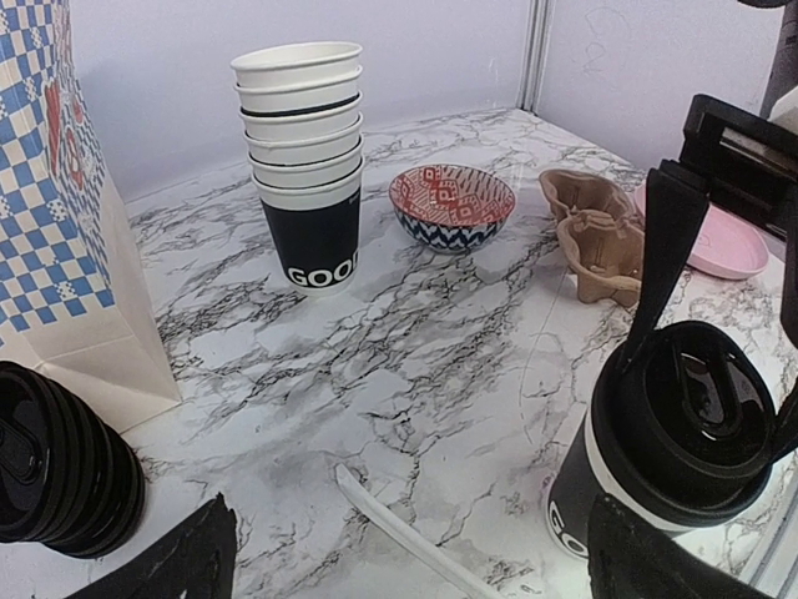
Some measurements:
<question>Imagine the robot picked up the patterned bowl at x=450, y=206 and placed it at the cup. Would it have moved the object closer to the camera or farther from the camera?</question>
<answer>closer</answer>
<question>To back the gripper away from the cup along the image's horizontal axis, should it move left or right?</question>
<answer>right</answer>
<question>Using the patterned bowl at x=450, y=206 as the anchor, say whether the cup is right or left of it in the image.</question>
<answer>left</answer>
